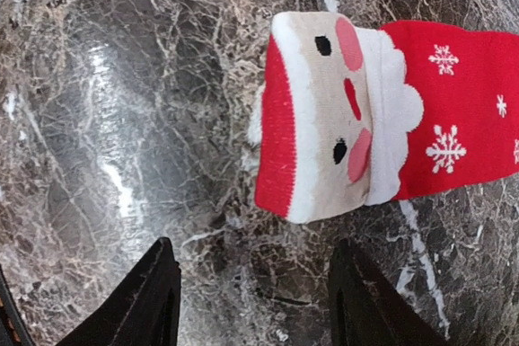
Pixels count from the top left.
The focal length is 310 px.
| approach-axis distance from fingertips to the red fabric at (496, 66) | 7.7 cm. |
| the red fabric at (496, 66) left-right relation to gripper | Right. |
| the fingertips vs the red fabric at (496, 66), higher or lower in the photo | Lower. |
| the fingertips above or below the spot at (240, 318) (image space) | Above. |
